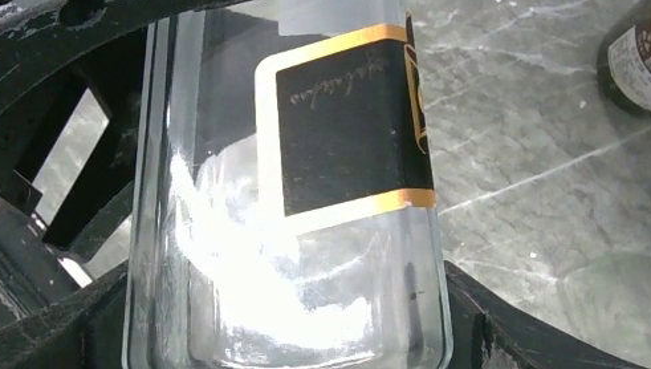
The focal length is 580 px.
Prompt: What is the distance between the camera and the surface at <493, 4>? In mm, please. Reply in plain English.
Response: The distance between the lens and the surface at <493, 4> is 408 mm.

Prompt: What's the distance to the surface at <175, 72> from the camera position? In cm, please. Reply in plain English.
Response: Measured from the camera, the surface at <175, 72> is 13.1 cm away.

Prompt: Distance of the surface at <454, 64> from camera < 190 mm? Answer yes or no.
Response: No

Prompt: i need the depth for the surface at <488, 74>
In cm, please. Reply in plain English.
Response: The surface at <488, 74> lies at roughly 40.6 cm from the camera.

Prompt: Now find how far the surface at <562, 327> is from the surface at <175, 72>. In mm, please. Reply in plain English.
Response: The actual distance between the surface at <175, 72> and the surface at <562, 327> is close to 349 mm.

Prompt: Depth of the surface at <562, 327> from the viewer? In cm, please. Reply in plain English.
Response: Seen from the camera, the surface at <562, 327> lies at a depth of 39.2 cm.

